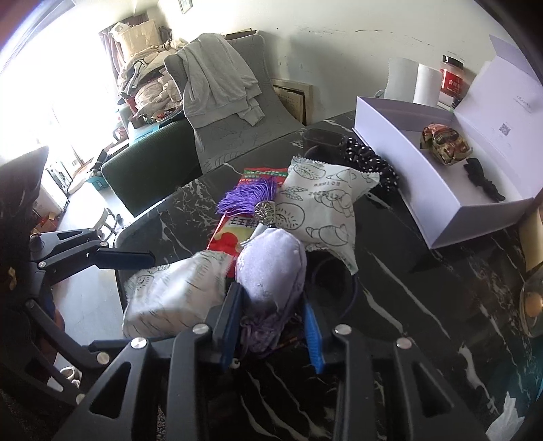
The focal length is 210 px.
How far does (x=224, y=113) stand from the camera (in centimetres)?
72.5

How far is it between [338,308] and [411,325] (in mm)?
63

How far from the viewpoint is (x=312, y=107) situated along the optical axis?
812 millimetres

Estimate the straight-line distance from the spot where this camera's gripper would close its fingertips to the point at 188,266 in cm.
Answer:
6.0

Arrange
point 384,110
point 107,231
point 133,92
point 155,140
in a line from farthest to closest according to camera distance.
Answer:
point 133,92
point 107,231
point 155,140
point 384,110

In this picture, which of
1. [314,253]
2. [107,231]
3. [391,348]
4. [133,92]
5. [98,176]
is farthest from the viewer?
[98,176]

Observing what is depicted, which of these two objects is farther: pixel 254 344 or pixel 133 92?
pixel 133 92

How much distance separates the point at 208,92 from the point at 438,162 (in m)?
0.782

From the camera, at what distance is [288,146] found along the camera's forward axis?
27.0cm

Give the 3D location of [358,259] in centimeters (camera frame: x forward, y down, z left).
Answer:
(16.2, 2.1, -7.3)

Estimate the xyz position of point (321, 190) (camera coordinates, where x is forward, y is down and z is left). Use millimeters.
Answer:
(145, -32, -37)

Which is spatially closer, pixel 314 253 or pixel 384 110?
pixel 314 253

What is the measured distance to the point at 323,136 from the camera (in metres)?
0.198

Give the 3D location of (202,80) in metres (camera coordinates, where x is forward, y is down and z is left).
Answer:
(0.607, -0.591, 0.260)

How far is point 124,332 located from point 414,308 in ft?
0.705

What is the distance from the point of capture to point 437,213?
13.7 centimetres

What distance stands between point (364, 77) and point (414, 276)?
27.90 inches

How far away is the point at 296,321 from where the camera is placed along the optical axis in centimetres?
13.9

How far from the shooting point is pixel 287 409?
0.103 meters

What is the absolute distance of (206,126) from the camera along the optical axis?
721 millimetres

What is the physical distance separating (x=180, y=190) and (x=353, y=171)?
20.4 centimetres

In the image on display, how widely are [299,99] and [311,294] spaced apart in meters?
0.949

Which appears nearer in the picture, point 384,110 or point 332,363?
point 332,363

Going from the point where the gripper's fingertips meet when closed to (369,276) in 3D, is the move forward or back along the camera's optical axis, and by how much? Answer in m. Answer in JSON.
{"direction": "forward", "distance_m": 0.022}

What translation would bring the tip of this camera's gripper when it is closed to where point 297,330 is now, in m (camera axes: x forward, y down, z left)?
(0.007, 0.031, -0.018)

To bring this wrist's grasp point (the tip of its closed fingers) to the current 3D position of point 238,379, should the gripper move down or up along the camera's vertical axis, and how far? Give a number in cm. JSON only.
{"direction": "down", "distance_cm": 6.5}

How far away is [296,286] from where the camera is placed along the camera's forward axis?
0.112 metres
